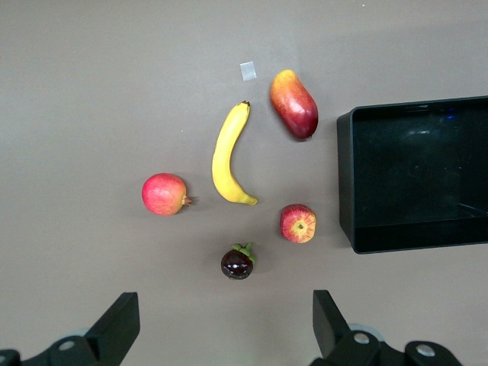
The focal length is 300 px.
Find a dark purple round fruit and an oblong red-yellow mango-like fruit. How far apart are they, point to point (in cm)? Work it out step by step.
Dark purple round fruit: pixel (236, 264), depth: about 54.4 cm
Oblong red-yellow mango-like fruit: pixel (293, 103), depth: about 48.7 cm
Offset in the image plane: about 29.8 cm
Depth offset = 54.4 - 48.7 = 5.7 cm
Distance = sqrt(offset in the image plane^2 + depth offset^2) = sqrt(29.8^2 + 5.7^2) = 30.3 cm
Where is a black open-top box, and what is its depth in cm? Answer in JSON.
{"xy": [414, 158], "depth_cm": 55.9}
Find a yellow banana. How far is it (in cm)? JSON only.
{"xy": [226, 183], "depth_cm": 53.3}
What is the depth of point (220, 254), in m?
0.595
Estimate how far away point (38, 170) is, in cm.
56.0
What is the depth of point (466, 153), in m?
0.557
